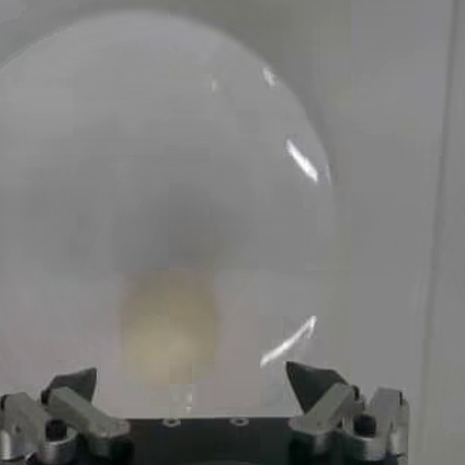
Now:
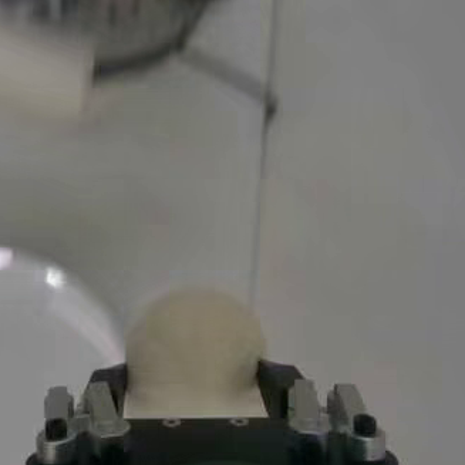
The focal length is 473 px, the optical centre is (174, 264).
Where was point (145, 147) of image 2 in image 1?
out of view
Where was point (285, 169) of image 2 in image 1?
out of view
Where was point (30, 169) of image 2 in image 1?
out of view
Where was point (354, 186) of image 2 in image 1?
out of view
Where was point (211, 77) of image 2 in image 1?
out of view
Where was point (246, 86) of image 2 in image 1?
out of view
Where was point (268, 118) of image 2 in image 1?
out of view
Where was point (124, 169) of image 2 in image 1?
out of view
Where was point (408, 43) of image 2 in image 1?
out of view
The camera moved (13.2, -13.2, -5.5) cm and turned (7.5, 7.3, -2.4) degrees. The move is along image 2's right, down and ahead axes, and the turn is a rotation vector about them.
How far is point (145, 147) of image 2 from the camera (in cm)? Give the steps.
In image 1: out of view, so can't triangulate
Depth by eye ≈ 53.1 cm
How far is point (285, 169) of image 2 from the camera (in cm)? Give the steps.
In image 1: out of view, so can't triangulate
Depth by eye ≈ 60.4 cm
